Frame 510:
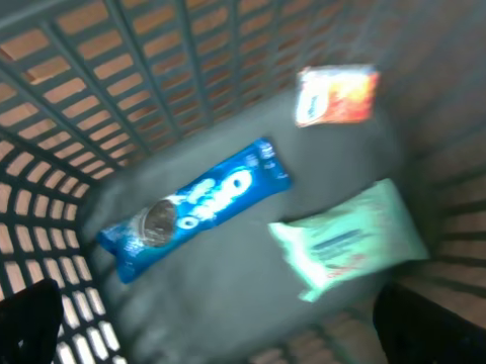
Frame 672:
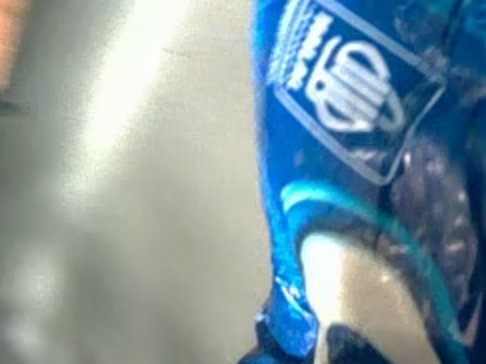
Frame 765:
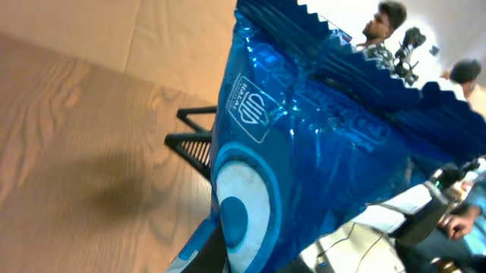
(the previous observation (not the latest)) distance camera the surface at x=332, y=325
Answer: 7.6 centimetres
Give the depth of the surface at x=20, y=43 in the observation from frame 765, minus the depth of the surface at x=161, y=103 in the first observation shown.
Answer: 35.4 centimetres
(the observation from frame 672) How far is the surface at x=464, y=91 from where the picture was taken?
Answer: 7.1 centimetres
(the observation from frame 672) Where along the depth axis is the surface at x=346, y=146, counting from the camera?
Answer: 7.7 centimetres
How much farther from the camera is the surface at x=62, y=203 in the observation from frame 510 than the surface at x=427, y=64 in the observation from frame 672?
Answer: 23.8 centimetres
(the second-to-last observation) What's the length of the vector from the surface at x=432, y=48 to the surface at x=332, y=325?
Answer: 3.4 centimetres
